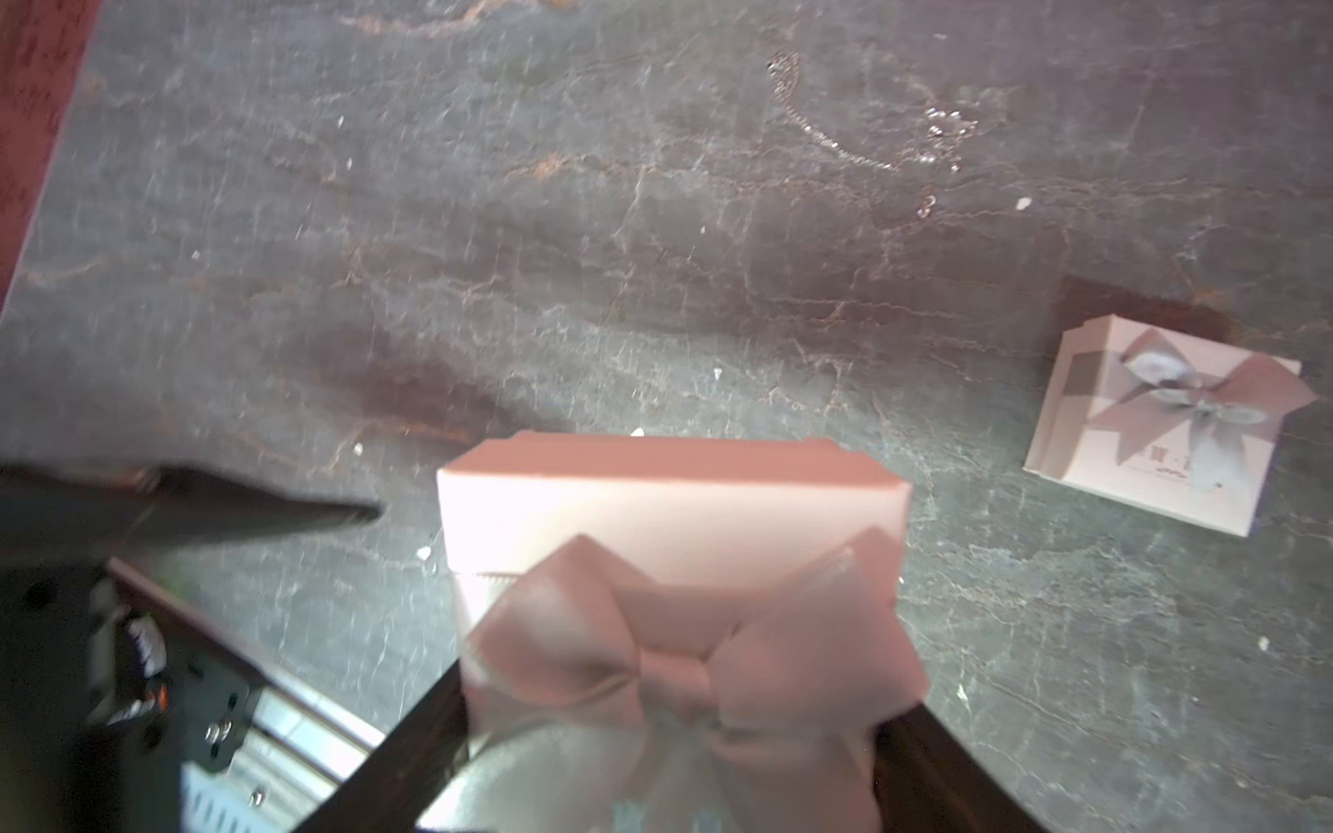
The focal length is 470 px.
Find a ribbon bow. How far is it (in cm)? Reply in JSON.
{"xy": [775, 672], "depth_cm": 6.7}
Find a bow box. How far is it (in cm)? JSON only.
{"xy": [1159, 423], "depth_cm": 20.5}
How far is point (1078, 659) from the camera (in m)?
0.242
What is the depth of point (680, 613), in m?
0.072
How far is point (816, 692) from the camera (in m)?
0.066
